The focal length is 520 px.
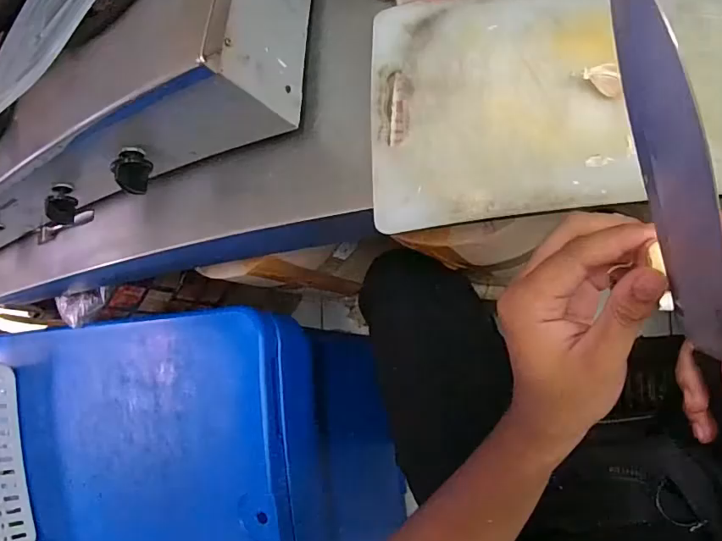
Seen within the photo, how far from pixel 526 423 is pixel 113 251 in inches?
23.48

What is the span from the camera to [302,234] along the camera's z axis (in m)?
0.651

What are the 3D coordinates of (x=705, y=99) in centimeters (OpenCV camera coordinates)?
(25.7, -14.2, 32.3)

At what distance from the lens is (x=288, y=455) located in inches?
25.67

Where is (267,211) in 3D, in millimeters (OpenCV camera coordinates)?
(-105, -65, 572)

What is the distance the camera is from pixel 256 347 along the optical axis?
2.102 ft

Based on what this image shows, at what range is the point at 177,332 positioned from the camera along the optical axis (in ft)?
2.314

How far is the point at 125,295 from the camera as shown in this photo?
0.819 m

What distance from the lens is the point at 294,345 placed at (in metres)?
0.717

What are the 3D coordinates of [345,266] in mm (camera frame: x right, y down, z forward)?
(-24, -7, 777)

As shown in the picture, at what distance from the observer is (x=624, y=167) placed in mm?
348

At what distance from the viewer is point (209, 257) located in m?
0.662

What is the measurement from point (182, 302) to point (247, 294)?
176mm

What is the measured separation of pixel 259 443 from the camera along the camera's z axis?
617 mm

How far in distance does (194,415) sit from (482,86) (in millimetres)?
549
